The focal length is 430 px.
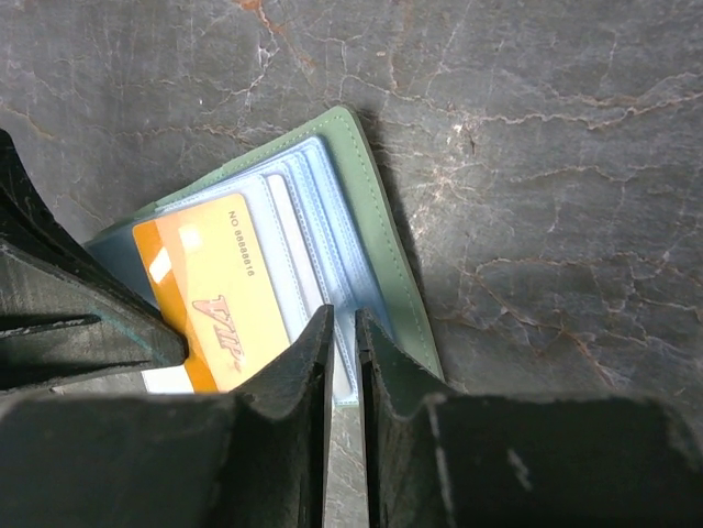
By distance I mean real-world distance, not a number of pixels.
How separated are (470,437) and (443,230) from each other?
109 millimetres

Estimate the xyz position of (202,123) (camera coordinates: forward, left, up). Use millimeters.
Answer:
(185, 63, 61)

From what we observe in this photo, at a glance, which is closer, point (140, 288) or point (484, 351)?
point (484, 351)

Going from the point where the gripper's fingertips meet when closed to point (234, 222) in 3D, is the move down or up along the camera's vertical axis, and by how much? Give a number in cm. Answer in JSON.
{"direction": "up", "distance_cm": 3.3}

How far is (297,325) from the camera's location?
16.0 centimetres

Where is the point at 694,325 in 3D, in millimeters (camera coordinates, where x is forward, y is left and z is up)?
(107, -87, -15)

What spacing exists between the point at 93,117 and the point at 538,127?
0.726 feet

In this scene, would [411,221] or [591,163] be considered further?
[411,221]

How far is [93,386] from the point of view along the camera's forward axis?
0.916 feet

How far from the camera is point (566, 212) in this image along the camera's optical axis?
0.386 feet

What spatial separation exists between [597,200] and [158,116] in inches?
7.27

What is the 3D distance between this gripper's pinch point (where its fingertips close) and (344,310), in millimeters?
3

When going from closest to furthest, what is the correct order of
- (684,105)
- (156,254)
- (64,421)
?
1. (64,421)
2. (684,105)
3. (156,254)

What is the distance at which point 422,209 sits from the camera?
0.139 meters

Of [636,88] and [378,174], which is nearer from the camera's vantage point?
[636,88]

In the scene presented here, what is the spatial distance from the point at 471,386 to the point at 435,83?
97 mm

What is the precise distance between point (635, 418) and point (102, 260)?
0.692 ft

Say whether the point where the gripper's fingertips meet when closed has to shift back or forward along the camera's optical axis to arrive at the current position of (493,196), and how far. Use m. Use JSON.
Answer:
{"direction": "back", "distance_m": 0.022}

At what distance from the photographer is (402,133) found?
0.138 m

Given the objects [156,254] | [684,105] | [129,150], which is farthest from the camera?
[129,150]

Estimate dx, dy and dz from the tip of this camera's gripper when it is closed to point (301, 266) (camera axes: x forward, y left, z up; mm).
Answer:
(3, 15, 17)

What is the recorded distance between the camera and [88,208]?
24.5 centimetres

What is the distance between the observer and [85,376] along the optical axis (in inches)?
6.71

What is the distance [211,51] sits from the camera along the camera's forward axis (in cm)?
17.5

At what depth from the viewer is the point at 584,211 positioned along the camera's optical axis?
0.115 metres

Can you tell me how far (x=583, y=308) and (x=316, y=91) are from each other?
0.111 m

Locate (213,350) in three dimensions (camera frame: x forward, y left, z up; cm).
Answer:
(17.6, 5.6, -3.5)
